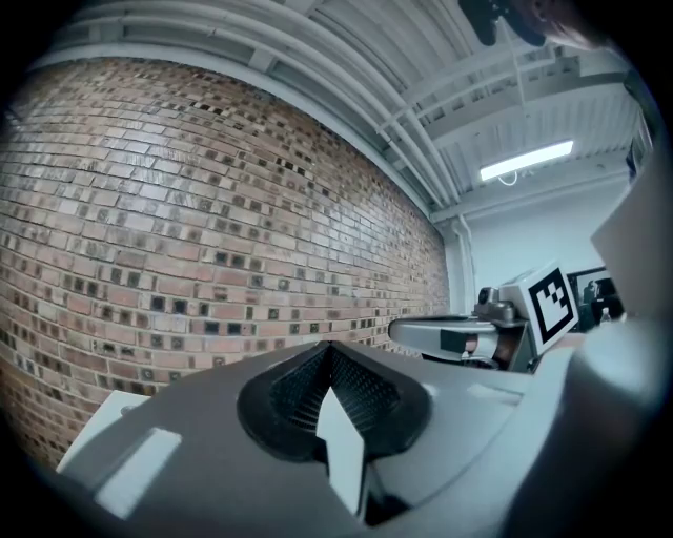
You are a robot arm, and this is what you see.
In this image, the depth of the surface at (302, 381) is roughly 7 cm.
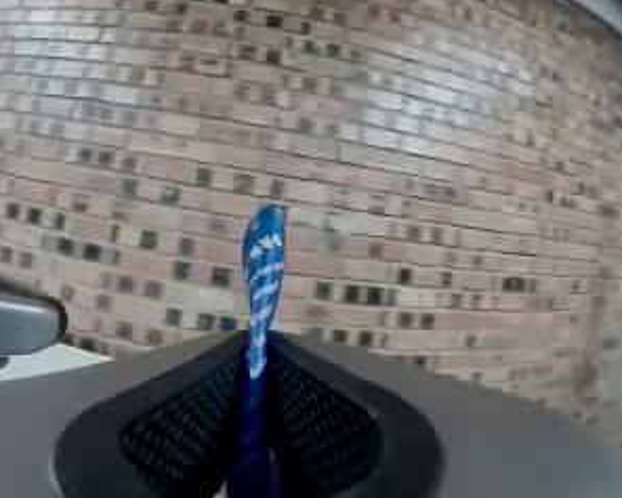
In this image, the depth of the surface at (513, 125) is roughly 94 cm.
